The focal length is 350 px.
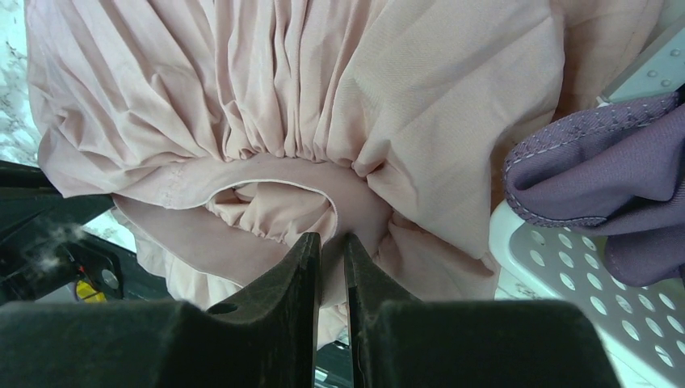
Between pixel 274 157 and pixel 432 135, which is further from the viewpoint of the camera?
pixel 274 157

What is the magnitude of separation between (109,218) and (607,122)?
0.470 meters

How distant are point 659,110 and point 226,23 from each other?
0.583 ft

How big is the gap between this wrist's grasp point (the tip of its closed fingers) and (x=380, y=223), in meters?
0.029

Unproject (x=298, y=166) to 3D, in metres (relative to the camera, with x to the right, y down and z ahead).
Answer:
(-0.023, -0.015, 0.179)

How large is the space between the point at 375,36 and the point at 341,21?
26 millimetres

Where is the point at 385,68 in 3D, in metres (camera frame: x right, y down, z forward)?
(0.016, -0.049, 0.133)

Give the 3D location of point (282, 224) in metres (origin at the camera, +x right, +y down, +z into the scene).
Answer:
(-0.036, 0.016, 0.203)

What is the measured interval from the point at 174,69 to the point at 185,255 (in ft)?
0.367

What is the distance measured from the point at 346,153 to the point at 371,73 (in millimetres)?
39

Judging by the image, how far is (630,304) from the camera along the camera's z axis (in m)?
0.150

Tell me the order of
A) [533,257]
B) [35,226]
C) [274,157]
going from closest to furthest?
[533,257] → [274,157] → [35,226]

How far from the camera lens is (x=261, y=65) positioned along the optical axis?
167 millimetres

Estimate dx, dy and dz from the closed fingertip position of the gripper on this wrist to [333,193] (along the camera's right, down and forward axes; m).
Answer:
(0.000, -0.020, 0.010)

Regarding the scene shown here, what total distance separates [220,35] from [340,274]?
0.434ft

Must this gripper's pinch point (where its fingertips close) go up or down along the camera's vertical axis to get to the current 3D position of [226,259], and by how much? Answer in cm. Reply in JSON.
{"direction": "down", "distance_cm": 2.0}

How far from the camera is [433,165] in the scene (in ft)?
0.447

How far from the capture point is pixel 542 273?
0.137 m

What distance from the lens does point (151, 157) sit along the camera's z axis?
8.54 inches

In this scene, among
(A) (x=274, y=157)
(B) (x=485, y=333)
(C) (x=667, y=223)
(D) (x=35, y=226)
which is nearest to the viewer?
(B) (x=485, y=333)

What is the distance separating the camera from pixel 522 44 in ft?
0.392

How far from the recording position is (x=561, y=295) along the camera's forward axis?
0.133m

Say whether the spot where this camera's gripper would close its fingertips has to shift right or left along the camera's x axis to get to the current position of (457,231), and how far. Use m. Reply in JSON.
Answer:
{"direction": "right", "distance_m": 0.051}

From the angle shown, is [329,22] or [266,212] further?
[266,212]

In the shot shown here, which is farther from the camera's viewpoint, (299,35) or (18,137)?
(18,137)

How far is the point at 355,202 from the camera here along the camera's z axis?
15.9 cm

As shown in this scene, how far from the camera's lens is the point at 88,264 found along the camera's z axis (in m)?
0.468
